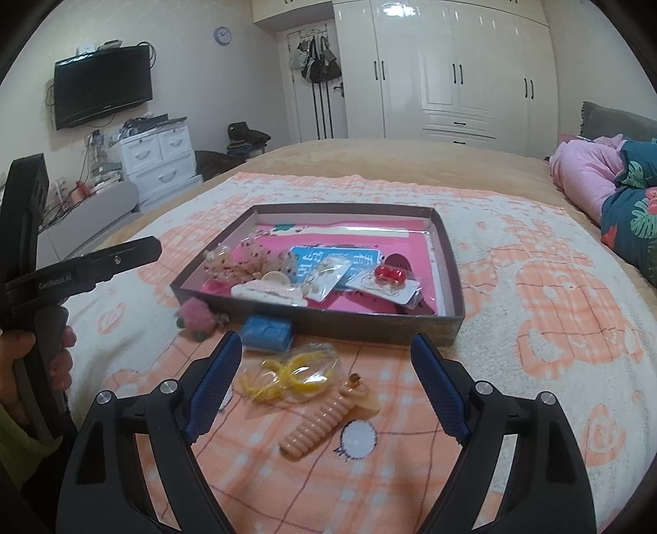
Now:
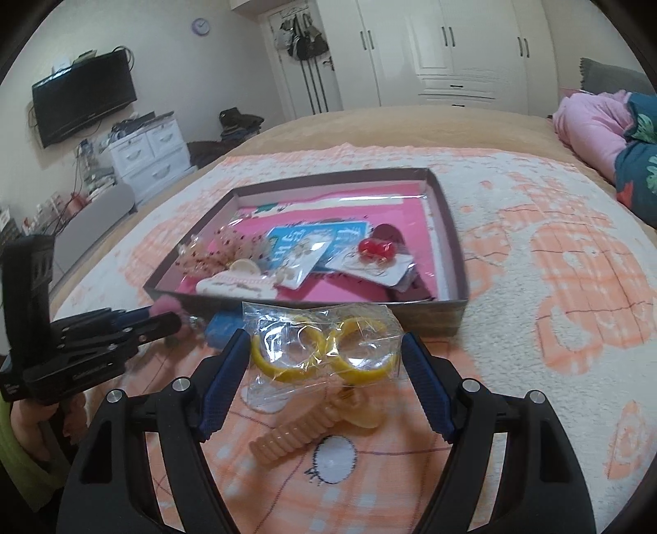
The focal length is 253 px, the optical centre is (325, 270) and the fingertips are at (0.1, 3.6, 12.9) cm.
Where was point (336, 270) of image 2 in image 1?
[354, 288]
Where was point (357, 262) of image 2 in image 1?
[373, 283]
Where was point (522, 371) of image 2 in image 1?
[504, 375]
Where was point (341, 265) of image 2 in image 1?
[359, 285]
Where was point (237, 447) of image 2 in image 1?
[270, 432]
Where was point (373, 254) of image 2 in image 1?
[388, 278]
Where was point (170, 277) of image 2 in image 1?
[194, 280]
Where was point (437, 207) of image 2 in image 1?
[438, 242]
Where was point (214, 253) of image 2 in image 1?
[243, 263]
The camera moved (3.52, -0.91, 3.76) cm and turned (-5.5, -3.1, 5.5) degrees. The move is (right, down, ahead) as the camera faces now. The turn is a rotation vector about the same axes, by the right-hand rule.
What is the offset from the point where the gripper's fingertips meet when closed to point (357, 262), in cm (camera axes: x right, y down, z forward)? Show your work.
In image 1: (373, 283)
Lens distortion: small
Corrected for the turn = (373, 283) rotated by (5.5, 3.1, -5.5) degrees = (387, 253)
Disparity in x = 387 − 357 = 30 px
Pixels from centre = 387 − 325 = 62 px
Depth = (focal length × move right − pixels from centre × move ahead) ÷ disparity = (253 × 3.52 − 62 × 3.76) ÷ 30 = (890.56 − 233.12) ÷ 30 = 657.44 ÷ 30 = 21.9 cm
Right of the camera = (x − centre x) × depth ÷ focal length = (357 − 325) × 21.9 ÷ 253 = 2.8 cm
Down from the camera = (y − centre y) × depth ÷ focal length = (262 − 270) × 21.9 ÷ 253 = -0.7 cm
From the fingertips = (right, down, depth) − fingertips = (2.8, -0.7, 21.9) − (0.1, 3.6, 12.9) = (2.7, -4.3, 9.0) cm
Between the fingers? no
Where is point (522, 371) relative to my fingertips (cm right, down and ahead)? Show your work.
In image 1: (504, 375)
Lens distortion: large, but it has little effect on this depth
Corrected for the turn = (504, 375) rotated by (5.5, 3.1, -5.5) degrees = (527, 333)
Disparity in y = 333 − 371 = -38 px
Pixels from centre = 333 − 270 = 63 px
Depth = (focal length × move down − pixels from centre × move ahead) ÷ disparity = (253 × (-0.91) − 63 × 3.76) ÷ (-38) = (-230.23 − 236.88) ÷ (-38) = -467.11 ÷ (-38) = 12.3 cm
Right of the camera ≈ 13.4 cm
Down from the camera ≈ 7.0 cm
From the fingertips = (right, down, depth) − fingertips = (13.4, 7.0, 12.3) − (0.1, 3.6, 12.9) = (13.3, 3.4, -0.6) cm
Between the fingers? no
